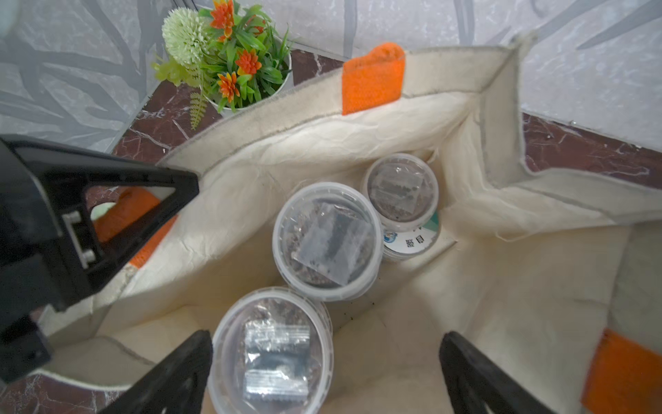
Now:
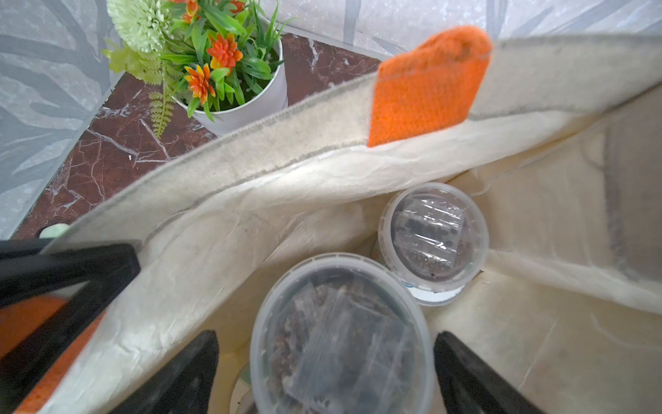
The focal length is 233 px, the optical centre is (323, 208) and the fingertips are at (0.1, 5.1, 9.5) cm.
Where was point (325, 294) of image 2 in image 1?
[320, 206]
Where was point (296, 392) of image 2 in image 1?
[299, 258]
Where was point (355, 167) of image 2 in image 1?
[337, 131]
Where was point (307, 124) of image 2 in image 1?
[304, 98]
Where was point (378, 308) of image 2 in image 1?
[352, 215]
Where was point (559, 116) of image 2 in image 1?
[460, 95]
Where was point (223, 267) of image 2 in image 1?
[247, 207]
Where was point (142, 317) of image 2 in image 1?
[196, 228]
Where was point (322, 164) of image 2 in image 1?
[314, 128]
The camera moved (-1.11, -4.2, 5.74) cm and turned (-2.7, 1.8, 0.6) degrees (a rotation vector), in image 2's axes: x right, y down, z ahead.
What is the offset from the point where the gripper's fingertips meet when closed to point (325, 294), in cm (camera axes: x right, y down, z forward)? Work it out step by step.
In image 1: (320, 206)
Lens distortion: small
Corrected for the turn = (320, 206) rotated by (2.7, -1.8, -0.6) degrees = (313, 195)
Parallax in y = 195 - 294 = -99 px
Pixels from centre = 195 - 208 = -13 px
Depth = (focal length * move down - pixels from centre * move ahead) / parallax = (233 * (-4.2) - (-13) * 5.74) / (-99) = (-978.6 - (-74.62)) / (-99) = -903.98 / (-99) = 9.1 cm
Right of the camera ~ 0.1 cm
Down from the camera ~ 3.2 cm
Offset = (right, down, depth) - fingertips = (0.1, 3.2, 9.1) - (0.1, 5.1, 9.5) = (0.0, -1.9, -0.4) cm
Between the fingers? no
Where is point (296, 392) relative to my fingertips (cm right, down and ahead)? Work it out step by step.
In image 1: (299, 258)
Lens distortion: small
Corrected for the turn = (299, 258) rotated by (2.7, -1.8, -0.6) degrees = (292, 247)
Parallax in y = 247 - 392 = -145 px
Pixels from centre = 247 - 208 = 39 px
Depth = (focal length * move down - pixels from centre * move ahead) / parallax = (233 * (-4.2) - 39 * 5.74) / (-145) = (-978.6 - 223.86) / (-145) = -1202.46 / (-145) = 8.3 cm
Right of the camera ~ -1.0 cm
Down from the camera ~ 6.1 cm
Offset = (right, down, depth) - fingertips = (-1.0, 6.1, 8.3) - (0.1, 5.1, 9.5) = (-1.1, 1.0, -1.2) cm
Between the fingers? yes
